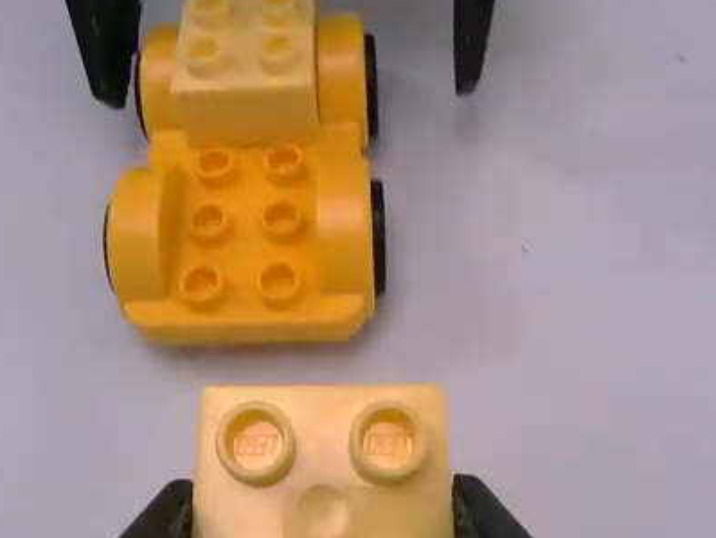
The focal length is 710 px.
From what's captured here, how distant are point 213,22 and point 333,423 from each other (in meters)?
0.108

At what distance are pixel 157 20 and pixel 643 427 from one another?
0.598 ft

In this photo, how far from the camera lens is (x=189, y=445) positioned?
0.150 metres

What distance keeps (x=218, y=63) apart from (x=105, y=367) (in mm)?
74

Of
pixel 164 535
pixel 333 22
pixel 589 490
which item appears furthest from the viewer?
pixel 333 22

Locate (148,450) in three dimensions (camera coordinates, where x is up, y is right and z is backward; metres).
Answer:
(-0.039, -0.045, -0.150)

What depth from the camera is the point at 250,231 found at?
0.499 feet

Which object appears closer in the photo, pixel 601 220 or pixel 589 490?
pixel 589 490

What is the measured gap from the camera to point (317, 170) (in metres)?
0.155

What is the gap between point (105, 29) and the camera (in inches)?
6.47

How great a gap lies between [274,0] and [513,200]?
3.00 inches

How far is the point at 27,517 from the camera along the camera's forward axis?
0.470 ft

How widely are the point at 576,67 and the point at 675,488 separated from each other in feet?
0.387

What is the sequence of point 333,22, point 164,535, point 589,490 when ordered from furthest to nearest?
point 333,22 > point 589,490 > point 164,535

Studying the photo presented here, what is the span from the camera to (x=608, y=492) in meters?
0.143

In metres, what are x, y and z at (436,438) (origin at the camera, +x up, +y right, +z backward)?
(-0.021, 0.010, -0.090)

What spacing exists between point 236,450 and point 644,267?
0.386ft

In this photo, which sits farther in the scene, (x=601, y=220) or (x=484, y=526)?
(x=601, y=220)

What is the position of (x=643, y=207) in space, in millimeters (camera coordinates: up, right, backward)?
(15, 71, -178)

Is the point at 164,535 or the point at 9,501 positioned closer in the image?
the point at 164,535

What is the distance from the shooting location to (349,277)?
144 millimetres

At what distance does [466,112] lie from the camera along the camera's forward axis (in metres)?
0.196

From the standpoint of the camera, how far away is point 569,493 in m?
0.143
